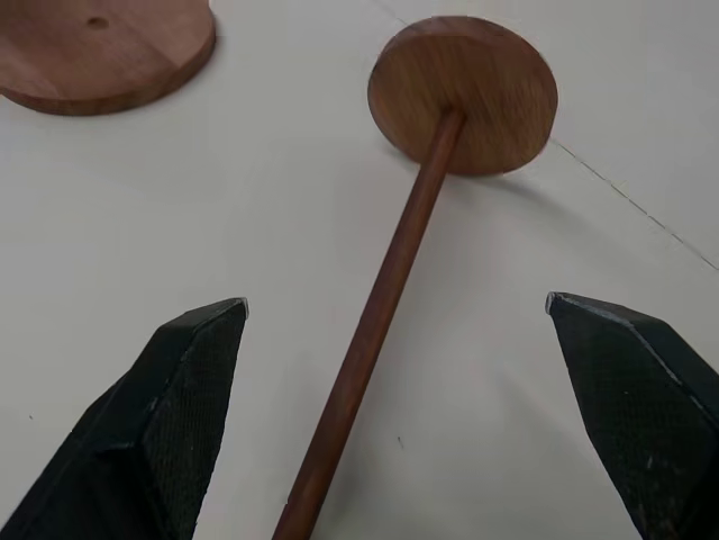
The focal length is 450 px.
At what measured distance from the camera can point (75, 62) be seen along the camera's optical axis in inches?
9.46

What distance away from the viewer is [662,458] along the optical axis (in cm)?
6.6

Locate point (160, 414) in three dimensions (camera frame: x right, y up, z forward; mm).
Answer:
(-27, -20, 61)

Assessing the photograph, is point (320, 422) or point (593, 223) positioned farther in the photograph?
point (593, 223)

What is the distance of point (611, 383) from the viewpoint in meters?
0.078

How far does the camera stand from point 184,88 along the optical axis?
25.8 cm

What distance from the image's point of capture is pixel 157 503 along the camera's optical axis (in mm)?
60

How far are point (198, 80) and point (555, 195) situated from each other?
214 mm

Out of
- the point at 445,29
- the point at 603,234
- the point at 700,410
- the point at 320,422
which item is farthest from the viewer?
the point at 603,234

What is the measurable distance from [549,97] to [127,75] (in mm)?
220

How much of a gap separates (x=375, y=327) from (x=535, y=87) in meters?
0.113

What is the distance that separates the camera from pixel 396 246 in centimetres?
15.5

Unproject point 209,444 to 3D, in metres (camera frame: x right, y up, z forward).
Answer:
(-0.026, -0.032, 0.079)

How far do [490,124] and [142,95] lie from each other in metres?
0.190

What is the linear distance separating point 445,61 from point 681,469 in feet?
0.512

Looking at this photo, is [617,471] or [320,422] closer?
[617,471]

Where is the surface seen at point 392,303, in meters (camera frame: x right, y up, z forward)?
(0.012, -0.011, 0.142)

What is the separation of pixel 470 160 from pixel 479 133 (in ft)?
0.060

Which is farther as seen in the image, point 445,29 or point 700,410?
point 445,29

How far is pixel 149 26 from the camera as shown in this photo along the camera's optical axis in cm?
26.2

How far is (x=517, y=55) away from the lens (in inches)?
6.39

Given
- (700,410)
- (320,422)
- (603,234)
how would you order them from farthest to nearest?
(603,234)
(320,422)
(700,410)

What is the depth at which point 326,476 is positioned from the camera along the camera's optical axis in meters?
0.117
